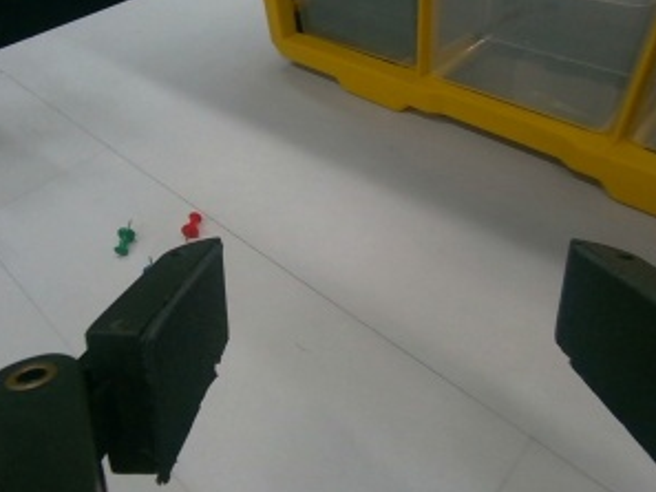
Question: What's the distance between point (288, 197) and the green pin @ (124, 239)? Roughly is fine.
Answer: 0.09 meters

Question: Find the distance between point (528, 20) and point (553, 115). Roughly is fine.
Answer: 0.05 meters

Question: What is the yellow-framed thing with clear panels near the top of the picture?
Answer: It looks like a storage unit with clear compartments or drawers.

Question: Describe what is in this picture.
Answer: Two dark gripper fingers reach over a pale surface with a few pushpins on the left and part of a yellow-framed unit with clear panels at the top right.

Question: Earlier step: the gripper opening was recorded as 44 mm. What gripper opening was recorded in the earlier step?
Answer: The recorded gripper opening was 44 mm.

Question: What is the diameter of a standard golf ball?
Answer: About 43 mm

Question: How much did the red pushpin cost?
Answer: I can't tell the price of the red pushpin from the photo.

